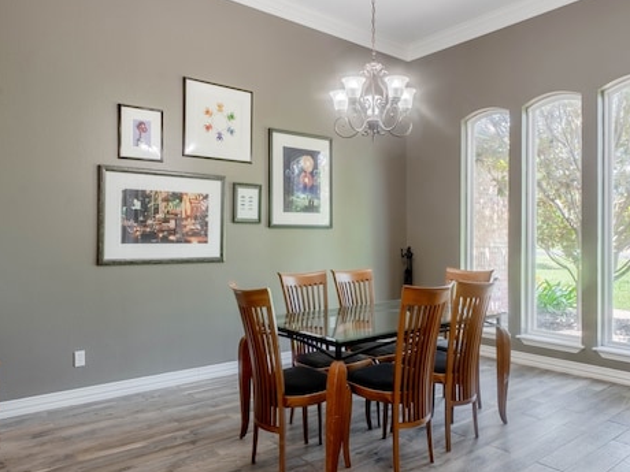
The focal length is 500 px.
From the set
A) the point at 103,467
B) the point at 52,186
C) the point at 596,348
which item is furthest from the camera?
the point at 596,348

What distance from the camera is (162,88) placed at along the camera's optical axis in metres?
4.14

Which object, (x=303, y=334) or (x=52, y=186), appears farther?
(x=52, y=186)

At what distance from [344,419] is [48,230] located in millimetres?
2564

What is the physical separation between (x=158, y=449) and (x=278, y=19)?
12.9 feet

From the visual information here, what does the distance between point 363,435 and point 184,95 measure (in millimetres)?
3061

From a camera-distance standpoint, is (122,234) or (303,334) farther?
(122,234)

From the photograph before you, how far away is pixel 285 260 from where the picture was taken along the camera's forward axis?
493 centimetres

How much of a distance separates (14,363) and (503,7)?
5.26 meters

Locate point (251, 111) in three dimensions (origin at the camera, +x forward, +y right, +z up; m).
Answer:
(4.65, -0.59, 1.17)

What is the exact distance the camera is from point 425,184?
580cm

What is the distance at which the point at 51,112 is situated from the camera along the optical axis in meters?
3.64

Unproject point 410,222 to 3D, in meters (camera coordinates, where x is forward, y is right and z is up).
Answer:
(5.98, 1.16, 0.17)

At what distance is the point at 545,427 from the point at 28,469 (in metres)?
3.11

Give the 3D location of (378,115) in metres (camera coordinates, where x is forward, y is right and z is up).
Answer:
(3.40, 0.44, 0.83)

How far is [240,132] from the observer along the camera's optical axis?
15.1ft

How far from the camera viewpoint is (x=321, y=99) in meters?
5.18

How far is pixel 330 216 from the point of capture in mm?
5278

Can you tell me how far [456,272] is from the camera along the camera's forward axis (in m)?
3.97

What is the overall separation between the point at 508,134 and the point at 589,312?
1.92 meters

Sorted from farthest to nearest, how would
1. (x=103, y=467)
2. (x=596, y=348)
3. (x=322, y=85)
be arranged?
(x=322, y=85), (x=596, y=348), (x=103, y=467)

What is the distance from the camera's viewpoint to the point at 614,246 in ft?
14.2

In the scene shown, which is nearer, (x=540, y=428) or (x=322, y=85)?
(x=540, y=428)
